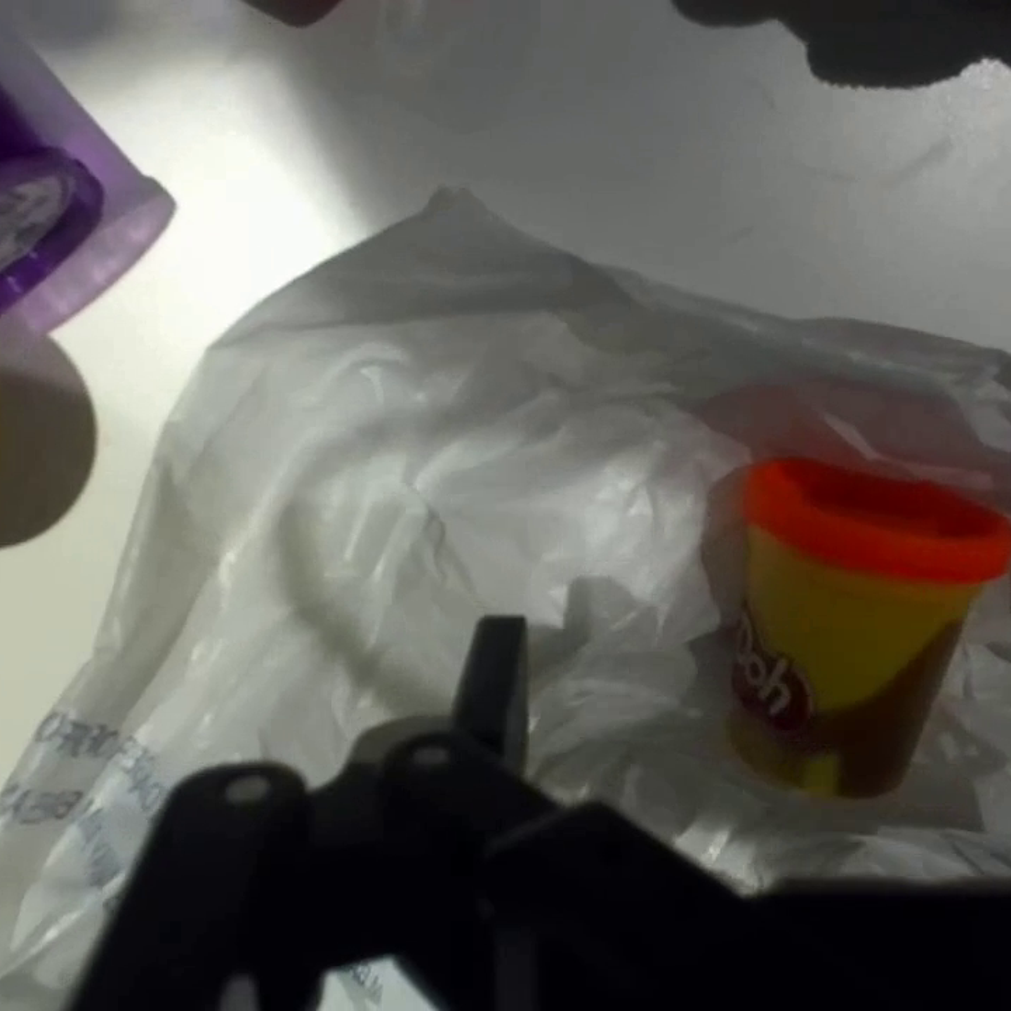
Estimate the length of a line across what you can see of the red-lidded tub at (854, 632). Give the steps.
True span ≈ 6.3 cm
Opposite edges: (824, 795), (887, 477)
Apparent span = √((887 - 824)² + (795 - 477)²) = 324 px
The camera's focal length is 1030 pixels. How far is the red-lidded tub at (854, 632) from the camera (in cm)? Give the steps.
Depth = focal length × true span / apparent span = 1030 × 6.3 / 324 = 20.0 cm
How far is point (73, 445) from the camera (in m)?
0.214
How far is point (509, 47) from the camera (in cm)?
20.0
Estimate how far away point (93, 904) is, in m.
0.180
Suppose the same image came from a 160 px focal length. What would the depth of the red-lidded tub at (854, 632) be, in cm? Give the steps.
Depth = focal length × true span / apparent span = 160 × 6.3 / 324 = 3.1 cm
